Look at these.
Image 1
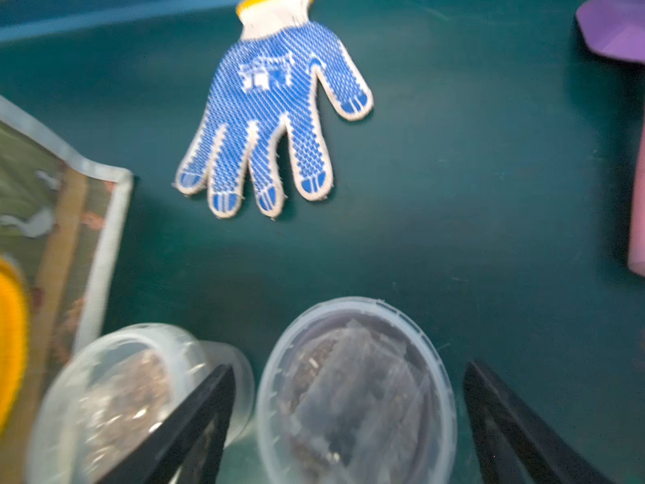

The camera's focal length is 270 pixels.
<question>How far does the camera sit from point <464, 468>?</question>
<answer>13.3 centimeters.</answer>
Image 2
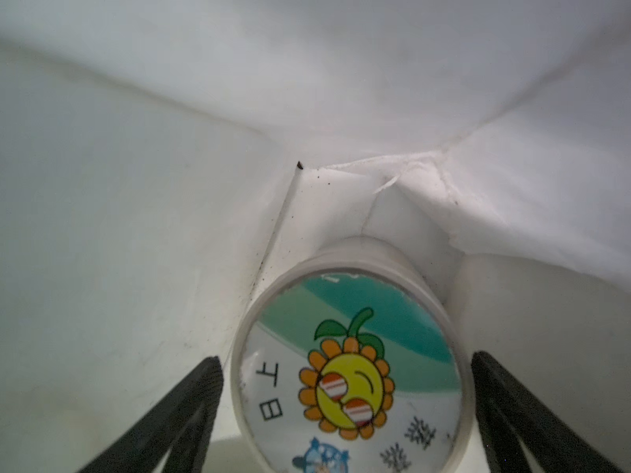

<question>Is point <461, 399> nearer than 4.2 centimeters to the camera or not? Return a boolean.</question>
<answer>False</answer>
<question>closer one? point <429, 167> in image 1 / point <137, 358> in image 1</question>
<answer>Point <137, 358> in image 1.</answer>
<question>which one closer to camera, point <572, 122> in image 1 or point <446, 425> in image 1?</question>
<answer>Point <446, 425> in image 1.</answer>
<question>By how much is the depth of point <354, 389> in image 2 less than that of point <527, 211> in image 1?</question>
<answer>6.7 centimeters.</answer>
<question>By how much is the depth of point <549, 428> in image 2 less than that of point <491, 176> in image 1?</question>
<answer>11.2 centimeters.</answer>
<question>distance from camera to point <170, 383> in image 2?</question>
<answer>17.0 centimeters.</answer>
